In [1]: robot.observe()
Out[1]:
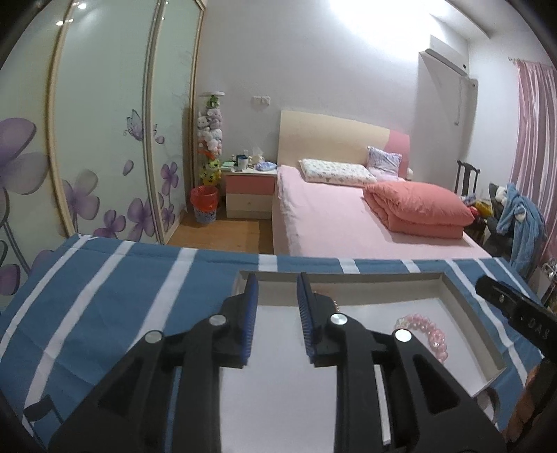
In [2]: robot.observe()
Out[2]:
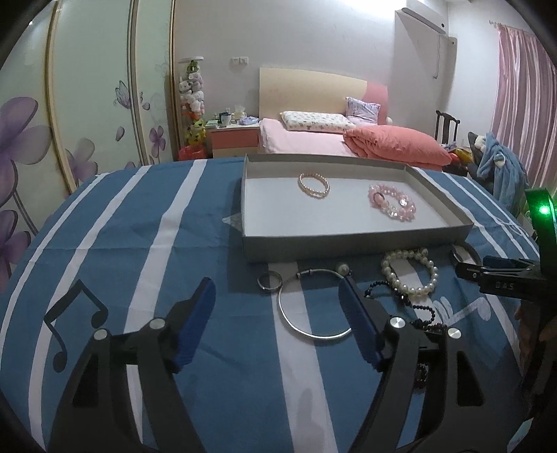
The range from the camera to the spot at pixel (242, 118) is 184.3 centimeters.
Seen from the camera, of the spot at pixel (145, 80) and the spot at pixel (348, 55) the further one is the spot at pixel (348, 55).
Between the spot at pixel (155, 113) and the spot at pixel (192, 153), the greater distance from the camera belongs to the spot at pixel (192, 153).
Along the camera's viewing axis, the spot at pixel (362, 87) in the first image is 173.2 centimeters out.
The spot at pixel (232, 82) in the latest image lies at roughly 173.1 centimeters from the camera.
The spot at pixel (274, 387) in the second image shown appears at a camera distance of 11.4 centimeters.
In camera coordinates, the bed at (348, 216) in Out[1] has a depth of 121.6 centimeters.
